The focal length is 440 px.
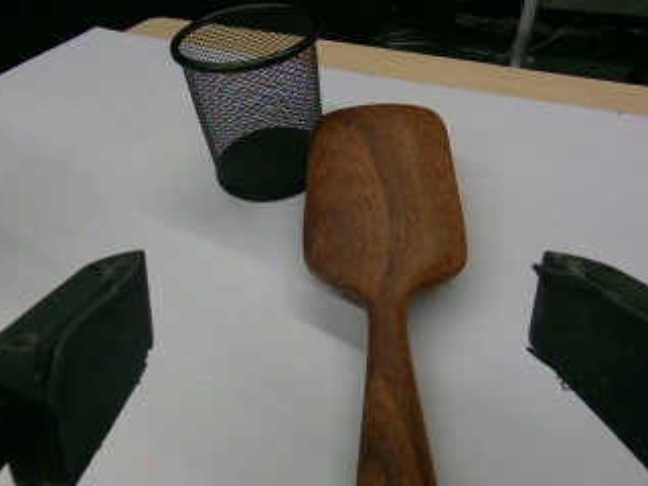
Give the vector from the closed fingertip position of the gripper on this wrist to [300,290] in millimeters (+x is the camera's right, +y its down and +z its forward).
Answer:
(-16, 20, 133)

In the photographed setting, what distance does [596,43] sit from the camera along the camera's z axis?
1.705 m

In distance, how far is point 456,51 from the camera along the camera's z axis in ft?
5.633

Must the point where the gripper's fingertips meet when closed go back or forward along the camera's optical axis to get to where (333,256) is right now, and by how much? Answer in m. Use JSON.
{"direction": "forward", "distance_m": 0.102}

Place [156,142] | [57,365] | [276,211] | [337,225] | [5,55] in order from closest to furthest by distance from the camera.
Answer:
[57,365] < [337,225] < [276,211] < [156,142] < [5,55]

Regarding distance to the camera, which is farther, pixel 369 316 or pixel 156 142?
pixel 156 142

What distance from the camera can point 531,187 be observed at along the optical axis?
11.27 inches

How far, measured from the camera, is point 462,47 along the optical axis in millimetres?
1744

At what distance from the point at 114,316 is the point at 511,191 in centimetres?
26.8

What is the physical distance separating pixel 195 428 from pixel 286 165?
16.5 centimetres

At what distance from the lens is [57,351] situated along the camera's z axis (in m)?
0.059

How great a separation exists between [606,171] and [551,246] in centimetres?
8.1

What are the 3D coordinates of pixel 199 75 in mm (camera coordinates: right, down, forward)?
(-69, -92, 239)

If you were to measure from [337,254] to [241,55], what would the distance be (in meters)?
0.161

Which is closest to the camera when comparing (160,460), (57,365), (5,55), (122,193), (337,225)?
(57,365)

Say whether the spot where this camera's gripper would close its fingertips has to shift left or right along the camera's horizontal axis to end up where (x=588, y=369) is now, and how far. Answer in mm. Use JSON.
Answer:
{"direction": "right", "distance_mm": 45}

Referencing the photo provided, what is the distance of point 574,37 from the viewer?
69.10 inches

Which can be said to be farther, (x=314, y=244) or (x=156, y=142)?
(x=156, y=142)

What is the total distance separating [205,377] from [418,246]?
0.121 meters

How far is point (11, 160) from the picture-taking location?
362 millimetres

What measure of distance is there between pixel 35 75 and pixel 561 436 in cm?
57.7

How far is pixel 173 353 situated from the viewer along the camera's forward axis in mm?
224

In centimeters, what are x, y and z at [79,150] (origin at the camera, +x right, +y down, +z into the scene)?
(-20.8, -7.9, 36.3)

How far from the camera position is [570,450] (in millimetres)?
180

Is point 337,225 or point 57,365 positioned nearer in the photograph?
point 57,365

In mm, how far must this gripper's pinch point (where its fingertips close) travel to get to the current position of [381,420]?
87

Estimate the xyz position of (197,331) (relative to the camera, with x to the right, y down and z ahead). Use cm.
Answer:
(-6.8, 4.7, 23.2)
